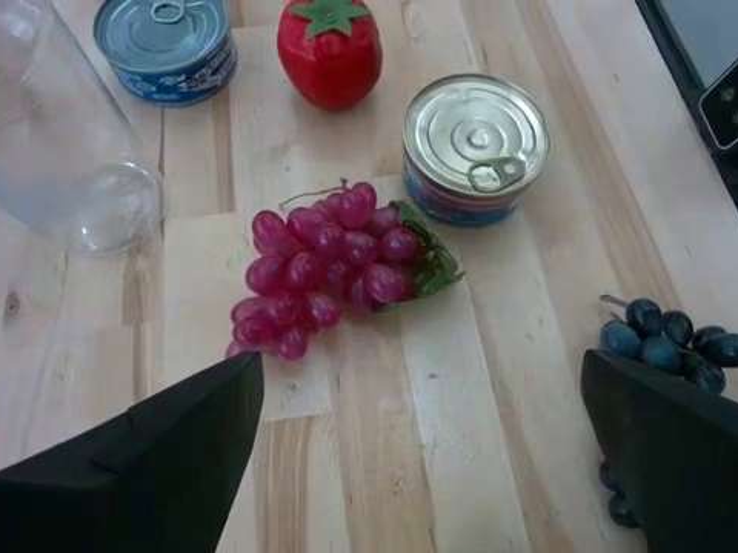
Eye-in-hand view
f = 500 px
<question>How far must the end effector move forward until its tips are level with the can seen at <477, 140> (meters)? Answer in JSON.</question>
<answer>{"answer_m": 0.199}</answer>
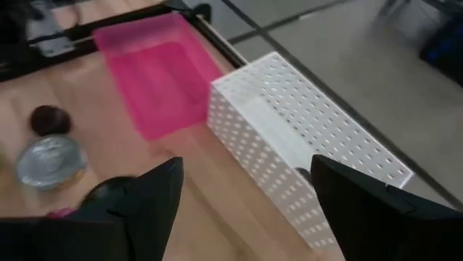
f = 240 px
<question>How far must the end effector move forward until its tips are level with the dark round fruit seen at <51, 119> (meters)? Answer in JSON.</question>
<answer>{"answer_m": 0.254}</answer>
